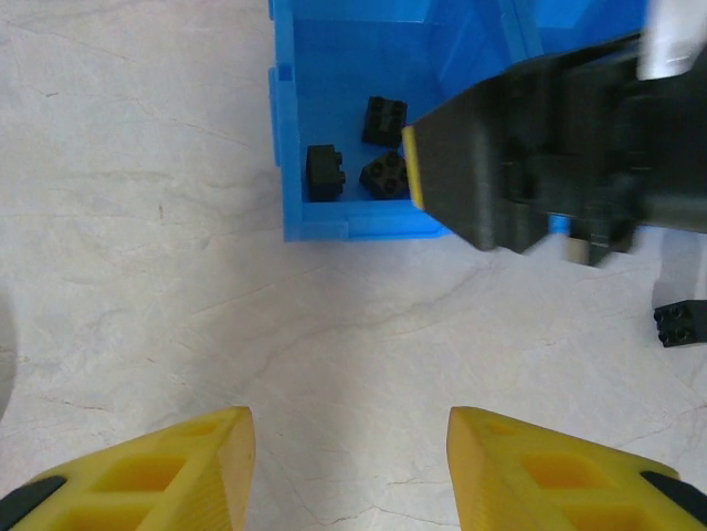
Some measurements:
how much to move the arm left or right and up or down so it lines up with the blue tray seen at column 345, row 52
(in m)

left: 0.002 m and up: 0.075 m

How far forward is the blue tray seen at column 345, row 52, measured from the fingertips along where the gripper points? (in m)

0.360 m

